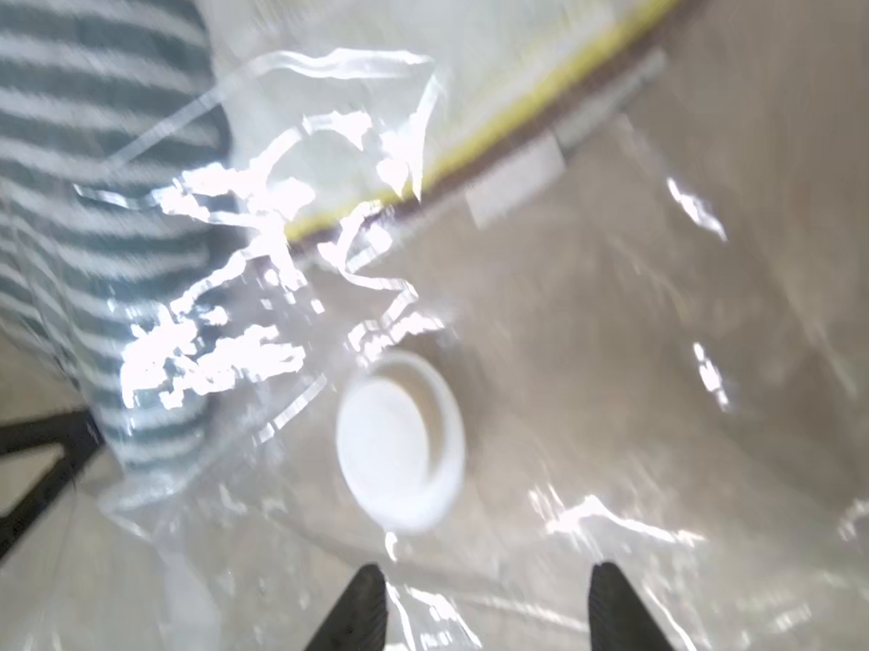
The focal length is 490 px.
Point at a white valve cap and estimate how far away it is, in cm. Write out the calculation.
Pixel: (401, 440)
Endpoints: (391, 351), (409, 534)
Size in pixels = sqrt((409 - 391)**2 + (534 - 351)**2) = 184 px
Real size ~ 5.8 cm
Distance = focal length * real size / size in pixels = 490 * 5.8 / 184 = 15.4 cm
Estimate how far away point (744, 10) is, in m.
0.117
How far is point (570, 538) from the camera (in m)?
0.146
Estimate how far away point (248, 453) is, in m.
0.216
